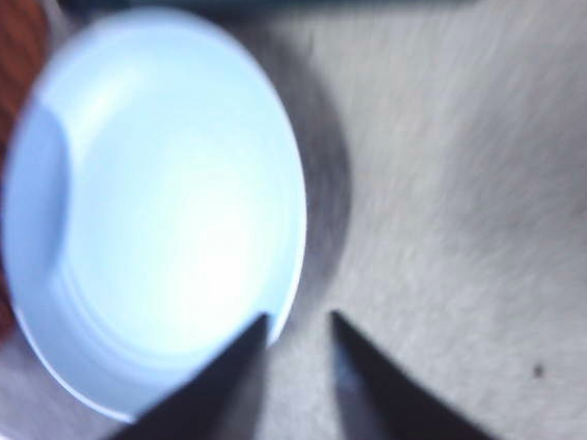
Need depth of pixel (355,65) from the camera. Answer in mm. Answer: 199 mm
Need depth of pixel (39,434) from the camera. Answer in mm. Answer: 301 mm
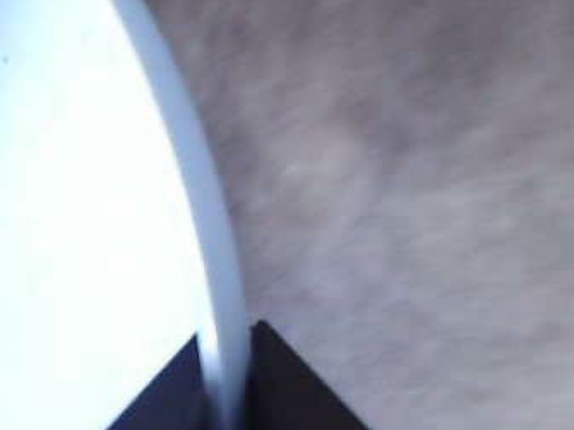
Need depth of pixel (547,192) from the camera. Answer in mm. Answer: 192 mm
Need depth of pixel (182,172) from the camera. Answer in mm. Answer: 93 mm
